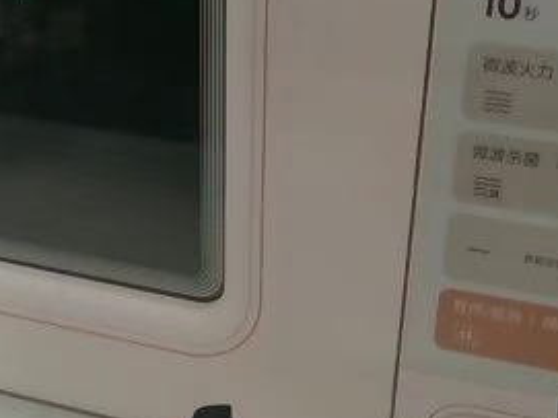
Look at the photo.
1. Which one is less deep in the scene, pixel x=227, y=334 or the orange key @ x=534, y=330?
orange key @ x=534, y=330
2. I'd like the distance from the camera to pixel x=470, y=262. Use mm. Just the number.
250
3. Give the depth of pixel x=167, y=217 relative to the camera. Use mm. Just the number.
288
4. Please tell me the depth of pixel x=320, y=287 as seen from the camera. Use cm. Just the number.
27.2
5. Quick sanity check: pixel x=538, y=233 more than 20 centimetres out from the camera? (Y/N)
Y.
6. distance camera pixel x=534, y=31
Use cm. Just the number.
21.6
